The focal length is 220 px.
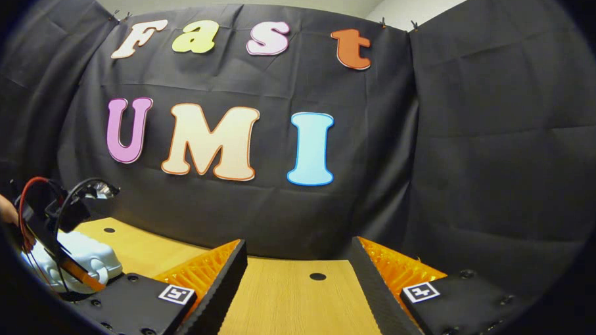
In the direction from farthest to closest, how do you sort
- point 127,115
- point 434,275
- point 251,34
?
point 251,34, point 127,115, point 434,275

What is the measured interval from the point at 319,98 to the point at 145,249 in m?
0.956

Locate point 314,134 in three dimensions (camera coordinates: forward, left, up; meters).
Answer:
(0.755, -0.061, 0.138)

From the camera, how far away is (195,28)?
69.9 centimetres

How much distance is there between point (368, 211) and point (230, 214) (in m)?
0.531

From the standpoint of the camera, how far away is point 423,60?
77.6 centimetres

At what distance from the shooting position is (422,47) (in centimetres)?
76.9

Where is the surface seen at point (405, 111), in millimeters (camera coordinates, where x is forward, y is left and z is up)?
(829, -491, 277)

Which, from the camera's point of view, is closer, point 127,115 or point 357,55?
point 127,115

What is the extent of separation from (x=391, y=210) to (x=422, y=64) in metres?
0.821

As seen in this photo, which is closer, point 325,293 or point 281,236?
point 325,293

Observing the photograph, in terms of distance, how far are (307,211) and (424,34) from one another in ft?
3.849

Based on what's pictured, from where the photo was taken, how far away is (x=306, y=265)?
0.691m

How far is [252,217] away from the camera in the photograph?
0.720 meters

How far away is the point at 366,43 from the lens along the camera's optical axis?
81.1 centimetres

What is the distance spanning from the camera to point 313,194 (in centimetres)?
74.6

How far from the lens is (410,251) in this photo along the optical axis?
73.9 cm

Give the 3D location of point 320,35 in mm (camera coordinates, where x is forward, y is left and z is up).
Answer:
(788, -107, 695)

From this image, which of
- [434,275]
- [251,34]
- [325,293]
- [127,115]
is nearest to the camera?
[434,275]

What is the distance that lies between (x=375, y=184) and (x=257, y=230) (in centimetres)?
49.7

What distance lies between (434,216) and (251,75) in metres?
0.966

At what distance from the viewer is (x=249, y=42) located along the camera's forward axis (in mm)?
743
